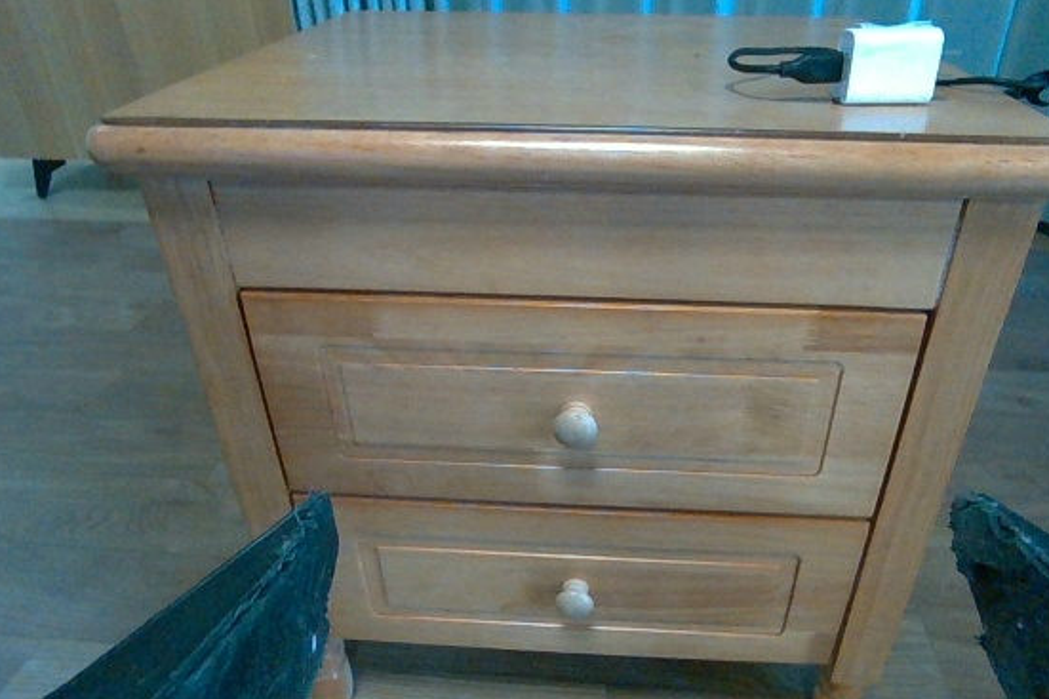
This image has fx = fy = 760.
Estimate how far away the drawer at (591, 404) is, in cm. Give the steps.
Real size ≈ 37.0 cm
Edge pixels: (266, 394), (899, 415)
Size in the image = √((899 - 266)² + (415 - 394)²) = 633 px
Depth = focal length × real size / size in the image = 760 × 37.0 / 633 = 44.4 cm
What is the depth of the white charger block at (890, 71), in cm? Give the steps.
Real size ≈ 3.9 cm
Edge pixels: (890, 25), (890, 103)
Size in the image = 103 - 25 = 78 px
Depth = focal length × real size / size in the image = 760 × 3.9 / 78 = 38.0 cm
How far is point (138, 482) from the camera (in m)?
0.914
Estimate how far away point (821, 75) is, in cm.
39.4
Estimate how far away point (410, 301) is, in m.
0.411
